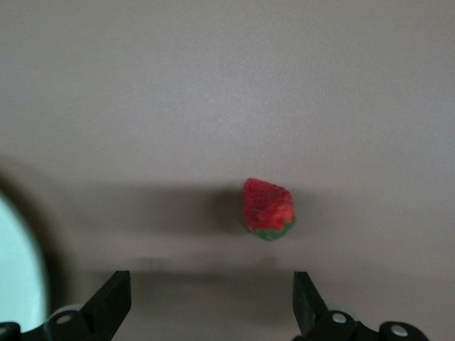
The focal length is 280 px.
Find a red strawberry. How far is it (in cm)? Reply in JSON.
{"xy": [267, 202], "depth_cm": 14.8}
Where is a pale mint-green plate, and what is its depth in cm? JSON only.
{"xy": [24, 301], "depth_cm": 16.8}
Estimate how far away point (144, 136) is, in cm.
17.6
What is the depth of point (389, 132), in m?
0.18
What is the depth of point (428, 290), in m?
0.19
